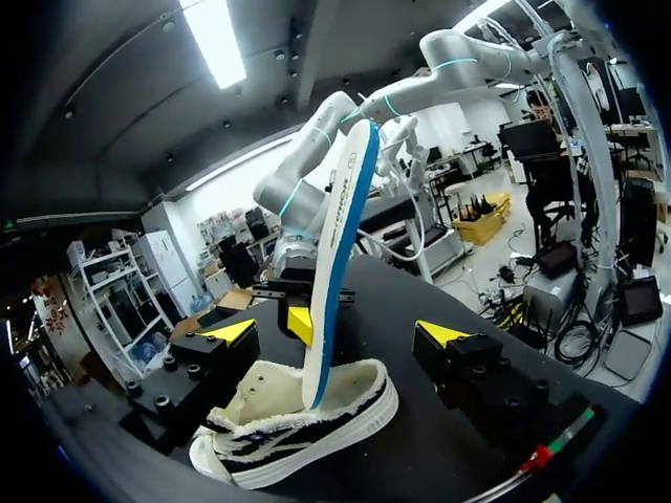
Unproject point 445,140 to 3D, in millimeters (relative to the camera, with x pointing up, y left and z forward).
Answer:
(2839, -2908, 5013)

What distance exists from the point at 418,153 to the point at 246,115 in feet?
12.693

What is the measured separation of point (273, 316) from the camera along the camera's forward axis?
1.772 feet

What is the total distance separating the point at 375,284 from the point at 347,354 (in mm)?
205

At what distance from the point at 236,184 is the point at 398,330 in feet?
16.242

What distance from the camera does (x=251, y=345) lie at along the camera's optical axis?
0.096m

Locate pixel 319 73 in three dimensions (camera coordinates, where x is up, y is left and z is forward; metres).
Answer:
(3.348, 0.355, 3.354)

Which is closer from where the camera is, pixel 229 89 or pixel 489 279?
pixel 489 279

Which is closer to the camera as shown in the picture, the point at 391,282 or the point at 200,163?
the point at 391,282

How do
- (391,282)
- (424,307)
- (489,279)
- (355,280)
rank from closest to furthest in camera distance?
(424,307) → (391,282) → (355,280) → (489,279)

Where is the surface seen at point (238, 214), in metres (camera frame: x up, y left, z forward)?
(0.694, 2.179, 4.514)

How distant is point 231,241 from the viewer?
10.751 feet

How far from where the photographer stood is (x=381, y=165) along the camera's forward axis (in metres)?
1.366

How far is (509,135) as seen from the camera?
0.923 metres

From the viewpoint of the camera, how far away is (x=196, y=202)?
4269 millimetres

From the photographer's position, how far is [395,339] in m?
0.286

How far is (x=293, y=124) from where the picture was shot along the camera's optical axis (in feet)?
13.325

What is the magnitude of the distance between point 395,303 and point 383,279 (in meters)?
0.113

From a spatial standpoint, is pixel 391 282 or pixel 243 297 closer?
pixel 391 282

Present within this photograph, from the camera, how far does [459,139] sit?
198.76 inches

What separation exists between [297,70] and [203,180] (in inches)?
120.42

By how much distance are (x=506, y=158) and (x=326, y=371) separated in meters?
6.921

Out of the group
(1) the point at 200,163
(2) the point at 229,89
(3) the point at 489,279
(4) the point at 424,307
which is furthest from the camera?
(1) the point at 200,163
